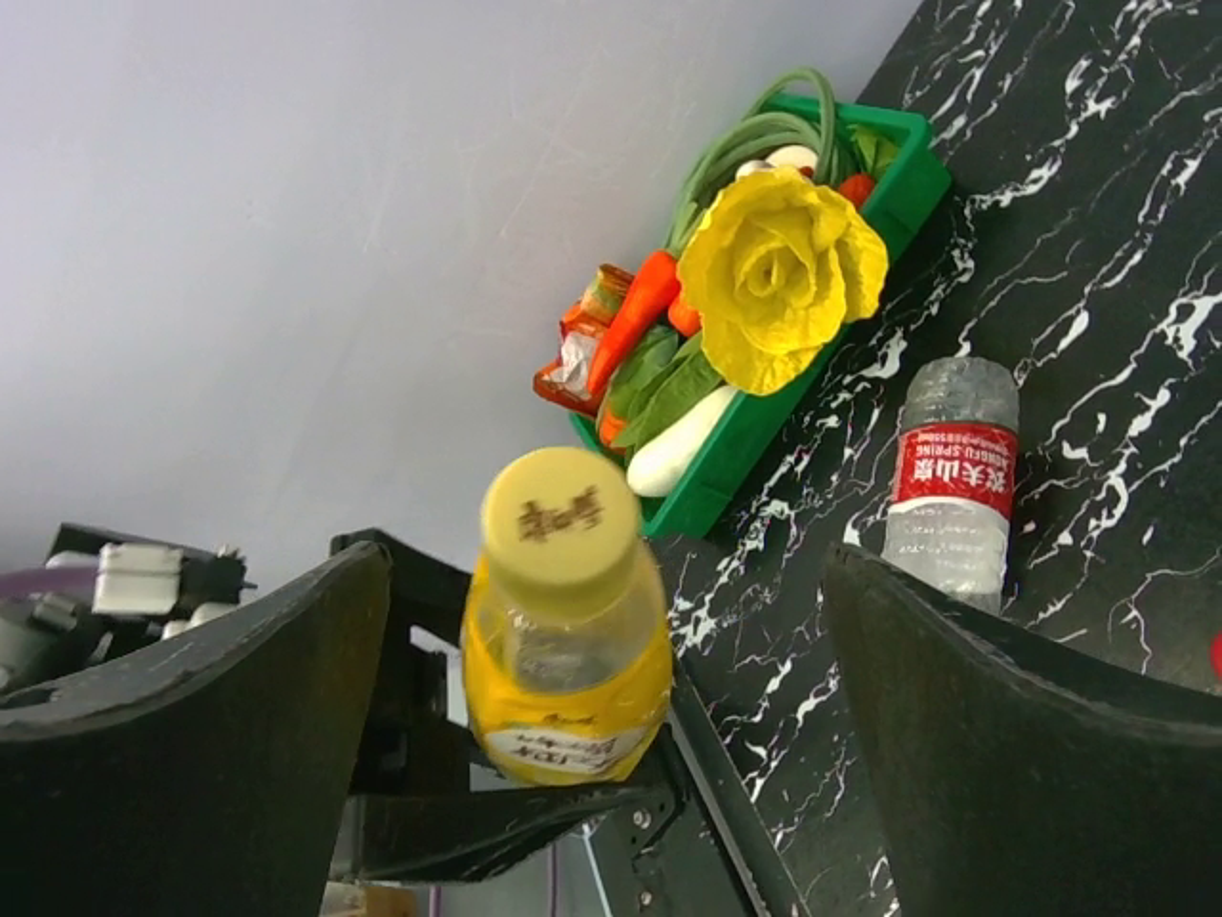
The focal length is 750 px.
When pixel columns are numbered from the left, which object has the smaller column index, the yellow cap seen at (x=562, y=511) or the bottle seen at (x=948, y=520)? Format: JSON

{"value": "the yellow cap"}

Lowering the maximum range of a depth filter until one of the yellow cap seen at (x=562, y=511) or the bottle seen at (x=948, y=520) is dropped, which goes first? Format: JSON

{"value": "the bottle"}

If a robot that mixes up left and right were told to grab the one on the left in this view, which of the bottle seen at (x=948, y=520) or the yellow cap seen at (x=562, y=511) would it grab? Format: JSON

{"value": "the bottle"}

A laser rangefinder at the camera fires one pulse that strikes both the yellow cap seen at (x=562, y=511) and the bottle seen at (x=948, y=520). Does the reflection off the yellow cap seen at (x=562, y=511) come back later? Format: JSON

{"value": "no"}

